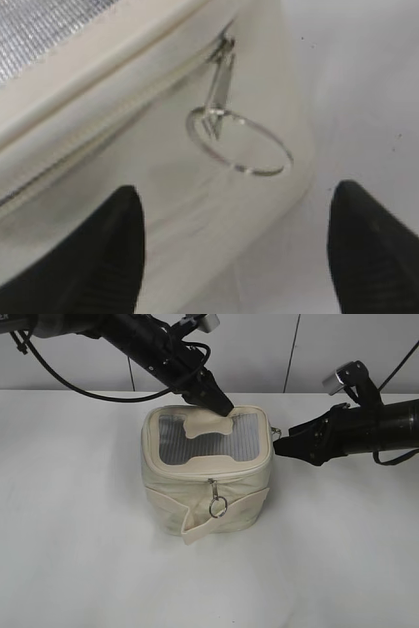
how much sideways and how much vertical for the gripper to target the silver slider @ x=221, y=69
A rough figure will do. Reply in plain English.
Aiming the tool tip at the silver slider @ x=221, y=69 without moving forward requires 4 mm to the left and 31 mm up.
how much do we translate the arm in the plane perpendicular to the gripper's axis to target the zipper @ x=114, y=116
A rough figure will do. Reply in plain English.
To face the zipper @ x=114, y=116 head-on, the hand should translate 29 mm to the left and 27 mm up.
